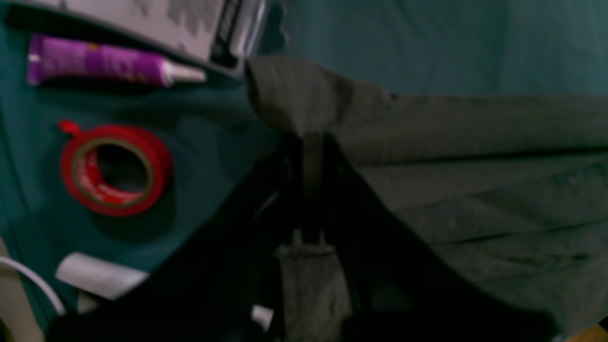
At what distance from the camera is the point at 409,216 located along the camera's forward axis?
16.3cm

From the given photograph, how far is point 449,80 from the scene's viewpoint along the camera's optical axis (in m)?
0.151

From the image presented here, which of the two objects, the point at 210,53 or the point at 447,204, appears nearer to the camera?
the point at 210,53

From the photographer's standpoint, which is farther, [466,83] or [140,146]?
[466,83]

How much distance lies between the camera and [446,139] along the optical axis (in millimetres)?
152

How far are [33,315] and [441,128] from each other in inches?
11.14

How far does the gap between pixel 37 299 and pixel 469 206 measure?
282 millimetres

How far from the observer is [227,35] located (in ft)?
0.388

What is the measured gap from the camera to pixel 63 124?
0.430ft

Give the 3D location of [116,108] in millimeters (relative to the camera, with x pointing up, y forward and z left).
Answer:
(34, 135, 101)

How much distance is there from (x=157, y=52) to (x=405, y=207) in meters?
0.156

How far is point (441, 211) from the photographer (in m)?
0.165

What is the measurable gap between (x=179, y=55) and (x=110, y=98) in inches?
1.88

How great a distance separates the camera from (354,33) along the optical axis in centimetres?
13.8

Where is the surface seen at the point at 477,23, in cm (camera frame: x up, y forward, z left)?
(8.5, 14.4, -9.5)

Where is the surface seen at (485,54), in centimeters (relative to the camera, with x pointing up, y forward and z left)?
(6.9, 15.0, -10.3)

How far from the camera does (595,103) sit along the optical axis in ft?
0.528

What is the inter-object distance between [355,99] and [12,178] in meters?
0.192

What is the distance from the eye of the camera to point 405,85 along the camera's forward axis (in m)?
0.148

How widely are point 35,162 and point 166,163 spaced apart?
0.071 meters
